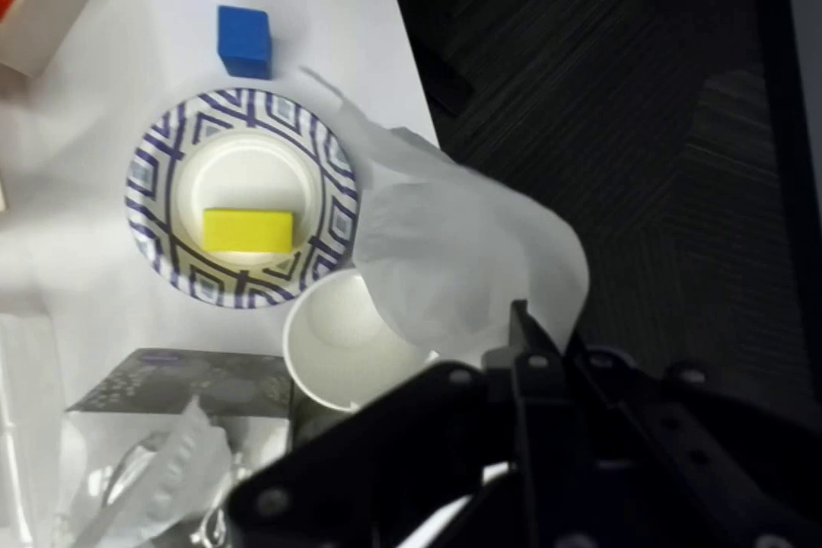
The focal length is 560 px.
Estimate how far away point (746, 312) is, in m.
1.488
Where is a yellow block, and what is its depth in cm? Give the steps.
Location: (249, 231)
Endpoints: (203, 230), (292, 232)
Size in the image = sqrt((292 - 203)^2 + (232 - 230)^2) = 89 px
Actual size ≈ 6.2 cm
Depth = focal length * actual size / size in the image = 560 * 6.2 / 89 = 39.0 cm
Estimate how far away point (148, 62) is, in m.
0.394
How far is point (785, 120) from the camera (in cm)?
142.5
